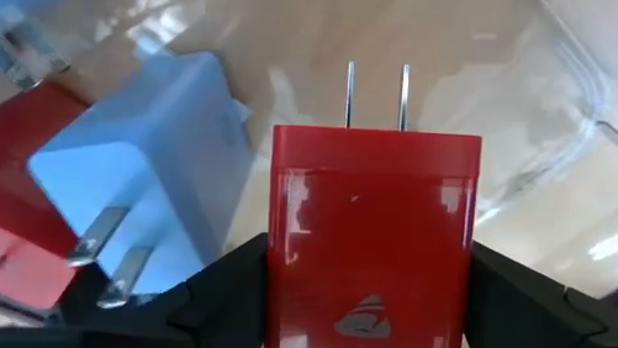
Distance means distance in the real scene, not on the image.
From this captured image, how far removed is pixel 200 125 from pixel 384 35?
60 millimetres

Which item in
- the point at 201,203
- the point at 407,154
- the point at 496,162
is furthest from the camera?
the point at 496,162

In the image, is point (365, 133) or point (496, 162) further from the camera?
point (496, 162)

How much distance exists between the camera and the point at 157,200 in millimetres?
88

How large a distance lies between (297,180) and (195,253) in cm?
3.4

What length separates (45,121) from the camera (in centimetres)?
12.5

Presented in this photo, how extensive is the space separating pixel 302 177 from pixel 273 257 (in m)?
0.02

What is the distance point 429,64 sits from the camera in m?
0.12

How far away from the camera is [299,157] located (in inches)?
3.34

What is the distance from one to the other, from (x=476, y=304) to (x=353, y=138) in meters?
0.05

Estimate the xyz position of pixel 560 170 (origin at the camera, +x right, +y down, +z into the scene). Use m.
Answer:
(0.092, -0.001, 0.141)

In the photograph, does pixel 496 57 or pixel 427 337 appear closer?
pixel 427 337

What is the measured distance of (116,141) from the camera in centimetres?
8.1

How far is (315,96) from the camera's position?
133 mm

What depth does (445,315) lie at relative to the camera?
85mm

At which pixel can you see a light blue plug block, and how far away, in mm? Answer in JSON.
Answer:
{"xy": [153, 170], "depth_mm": 85}

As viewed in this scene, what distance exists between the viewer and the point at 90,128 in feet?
0.29

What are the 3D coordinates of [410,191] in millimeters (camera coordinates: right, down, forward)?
(21, 4, 83)

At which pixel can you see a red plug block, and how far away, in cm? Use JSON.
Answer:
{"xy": [369, 265], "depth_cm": 8.5}
